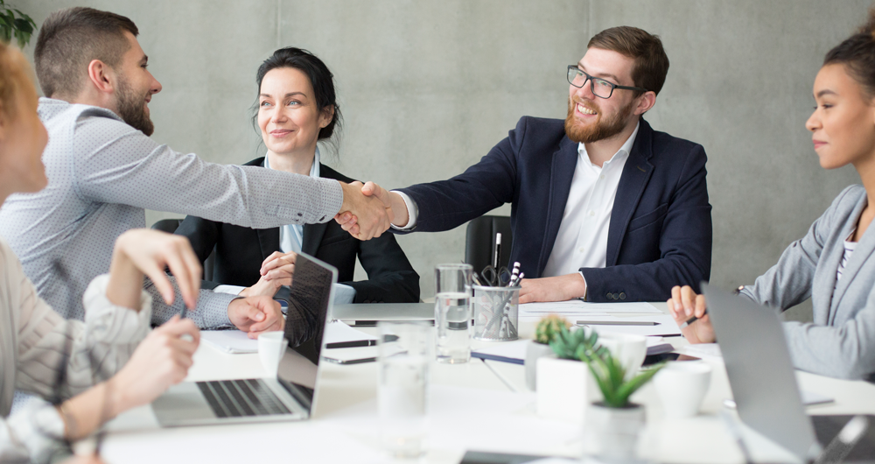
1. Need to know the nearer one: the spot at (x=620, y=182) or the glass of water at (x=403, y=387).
The glass of water at (x=403, y=387)
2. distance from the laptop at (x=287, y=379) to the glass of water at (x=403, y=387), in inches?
10.7 inches
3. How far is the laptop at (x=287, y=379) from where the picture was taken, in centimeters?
122.3 centimeters
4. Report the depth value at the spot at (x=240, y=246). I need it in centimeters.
231.0 centimeters
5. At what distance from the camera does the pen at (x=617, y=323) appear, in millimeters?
1647 millimeters
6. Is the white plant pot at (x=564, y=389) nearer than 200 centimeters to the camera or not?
Yes
